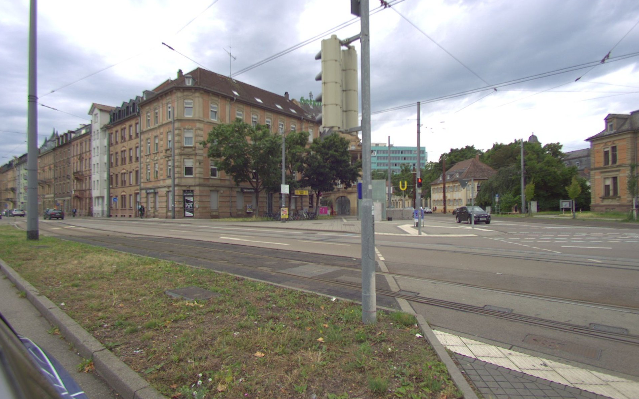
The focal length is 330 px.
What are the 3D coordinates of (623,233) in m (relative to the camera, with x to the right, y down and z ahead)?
(15.08, 1.65, 16.82)

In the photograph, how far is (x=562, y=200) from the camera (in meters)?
56.2

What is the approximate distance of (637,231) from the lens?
57.6ft

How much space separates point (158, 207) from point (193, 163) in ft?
27.1

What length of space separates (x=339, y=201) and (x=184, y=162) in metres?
38.4

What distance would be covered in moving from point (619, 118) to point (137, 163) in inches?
2626

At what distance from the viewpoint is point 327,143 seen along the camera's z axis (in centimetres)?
4437

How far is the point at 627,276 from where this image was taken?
6.87m

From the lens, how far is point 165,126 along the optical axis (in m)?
41.2

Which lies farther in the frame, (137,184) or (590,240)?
(137,184)

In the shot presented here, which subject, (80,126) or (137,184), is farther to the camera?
(80,126)

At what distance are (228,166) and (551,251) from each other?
32.5 metres

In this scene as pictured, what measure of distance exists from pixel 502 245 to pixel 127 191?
50.5m

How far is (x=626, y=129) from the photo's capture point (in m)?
43.6

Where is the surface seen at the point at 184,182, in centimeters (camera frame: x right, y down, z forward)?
(-1598, -197, 3947)

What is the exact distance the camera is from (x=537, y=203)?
58.2 m

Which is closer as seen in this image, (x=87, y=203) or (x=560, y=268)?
(x=560, y=268)

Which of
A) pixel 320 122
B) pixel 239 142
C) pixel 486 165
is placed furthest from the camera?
pixel 486 165

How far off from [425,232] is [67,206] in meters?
76.2

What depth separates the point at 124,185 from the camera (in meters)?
50.0

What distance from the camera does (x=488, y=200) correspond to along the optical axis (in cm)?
6448

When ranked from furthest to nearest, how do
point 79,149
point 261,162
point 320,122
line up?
point 79,149 > point 261,162 > point 320,122

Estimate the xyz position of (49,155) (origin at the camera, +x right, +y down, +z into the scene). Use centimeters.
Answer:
(-6301, -1001, 7721)
